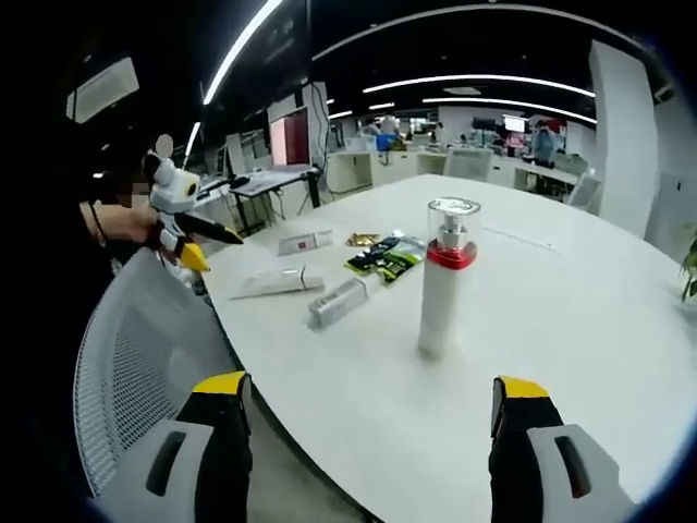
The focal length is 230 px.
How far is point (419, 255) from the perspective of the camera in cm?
42.3

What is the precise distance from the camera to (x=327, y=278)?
40.2 cm

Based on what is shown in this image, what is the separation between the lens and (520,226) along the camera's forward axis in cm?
52.0

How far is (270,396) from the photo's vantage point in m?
0.216

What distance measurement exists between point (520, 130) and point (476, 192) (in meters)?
4.740

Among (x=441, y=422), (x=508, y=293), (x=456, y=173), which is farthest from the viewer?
(x=456, y=173)

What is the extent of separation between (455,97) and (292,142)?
5860 millimetres

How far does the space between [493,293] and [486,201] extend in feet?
1.806

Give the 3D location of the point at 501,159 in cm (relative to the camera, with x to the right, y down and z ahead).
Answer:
(151.9, -123.0, 195.9)

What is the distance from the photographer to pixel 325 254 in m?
0.481

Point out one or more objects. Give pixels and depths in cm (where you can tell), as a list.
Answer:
- upright pump bottle (443, 276): 18.2 cm
- potted plant (686, 269)
- table (566, 328)

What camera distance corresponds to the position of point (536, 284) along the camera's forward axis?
316mm

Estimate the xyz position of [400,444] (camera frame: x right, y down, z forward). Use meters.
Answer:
(0.034, 0.155, 0.164)

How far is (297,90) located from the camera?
0.563 metres

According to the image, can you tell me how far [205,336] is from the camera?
0.291m

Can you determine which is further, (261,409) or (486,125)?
(486,125)

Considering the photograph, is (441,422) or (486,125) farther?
(486,125)

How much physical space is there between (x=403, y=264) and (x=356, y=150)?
11.290 ft
